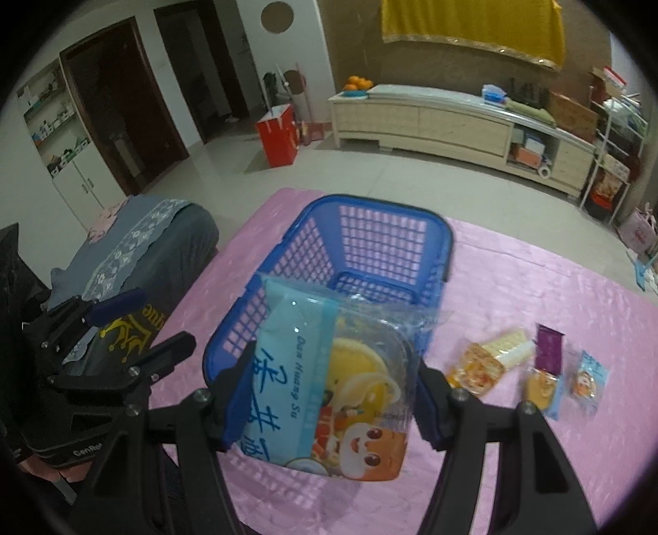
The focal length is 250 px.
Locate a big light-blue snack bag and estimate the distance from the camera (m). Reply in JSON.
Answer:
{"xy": [321, 371], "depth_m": 0.089}

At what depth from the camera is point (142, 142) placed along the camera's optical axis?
2.121m

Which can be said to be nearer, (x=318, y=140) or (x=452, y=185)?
(x=452, y=185)

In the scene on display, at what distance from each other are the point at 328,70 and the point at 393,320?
2019 millimetres

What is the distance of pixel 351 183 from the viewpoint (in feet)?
4.249

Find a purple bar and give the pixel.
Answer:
(548,346)

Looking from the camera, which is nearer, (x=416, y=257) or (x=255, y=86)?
(x=416, y=257)

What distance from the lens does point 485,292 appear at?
0.324 metres

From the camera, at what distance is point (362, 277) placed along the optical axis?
38.1cm

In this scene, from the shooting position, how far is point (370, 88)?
4.112 feet

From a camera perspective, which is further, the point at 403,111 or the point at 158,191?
the point at 158,191

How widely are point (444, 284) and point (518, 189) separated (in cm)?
140.3

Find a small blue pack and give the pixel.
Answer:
(587,379)

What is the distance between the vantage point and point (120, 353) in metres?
0.481

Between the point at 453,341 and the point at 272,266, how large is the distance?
244 millimetres

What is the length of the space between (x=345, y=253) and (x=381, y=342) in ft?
0.935

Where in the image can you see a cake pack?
(542, 387)

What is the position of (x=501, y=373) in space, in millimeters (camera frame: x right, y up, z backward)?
(204, -113, -234)

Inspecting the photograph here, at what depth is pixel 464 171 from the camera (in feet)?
4.011

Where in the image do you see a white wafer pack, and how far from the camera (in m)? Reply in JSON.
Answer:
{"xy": [509, 346], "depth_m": 0.256}

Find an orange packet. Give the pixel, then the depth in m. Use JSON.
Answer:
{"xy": [472, 371], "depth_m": 0.249}

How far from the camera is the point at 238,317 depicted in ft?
0.755

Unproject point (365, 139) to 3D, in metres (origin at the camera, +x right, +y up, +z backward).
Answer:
(0.235, 0.915, -1.456)
